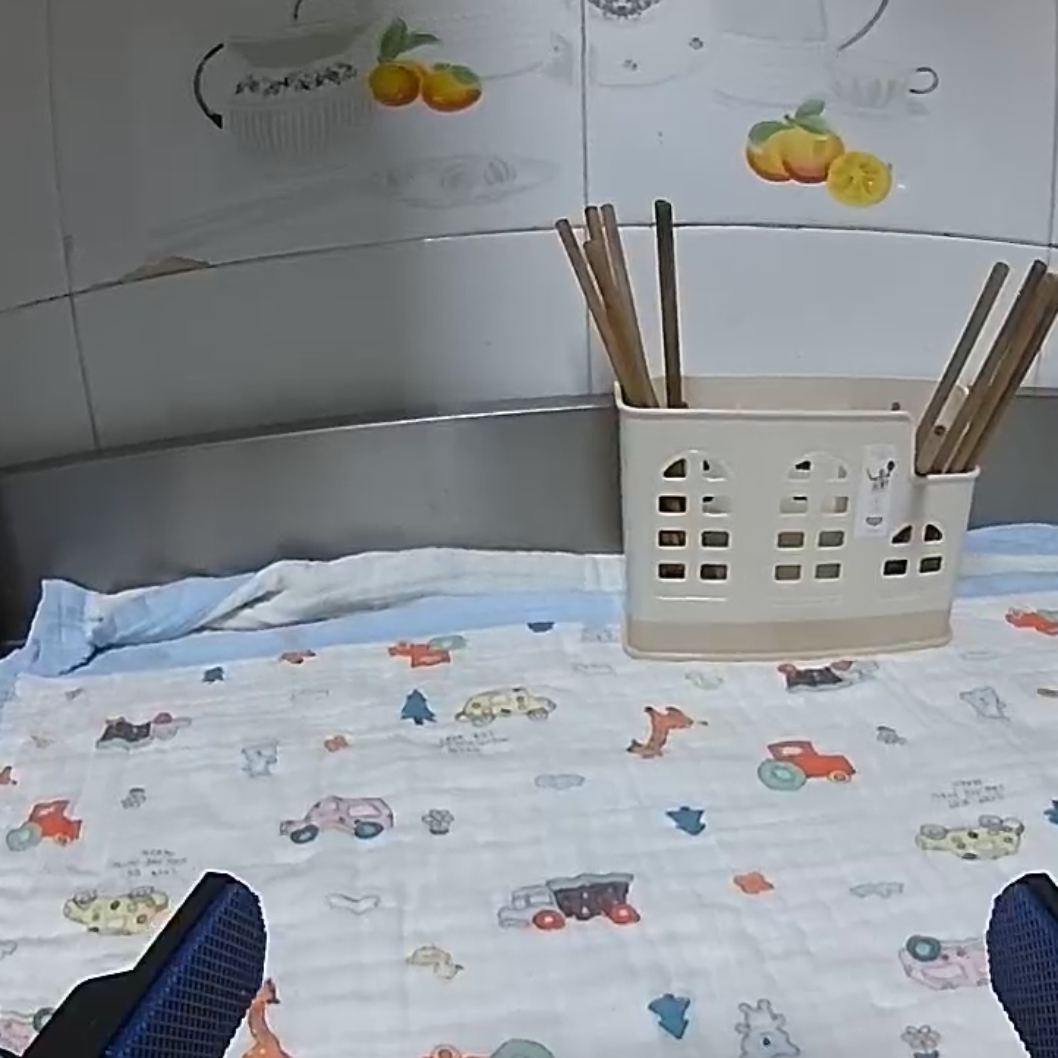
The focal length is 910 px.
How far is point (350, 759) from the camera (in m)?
0.422
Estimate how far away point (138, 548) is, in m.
0.527
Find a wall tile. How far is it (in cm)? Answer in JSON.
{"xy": [701, 40], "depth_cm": 46.0}
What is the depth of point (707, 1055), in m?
0.281
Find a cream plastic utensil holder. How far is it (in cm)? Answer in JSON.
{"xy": [781, 529], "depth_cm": 46.2}
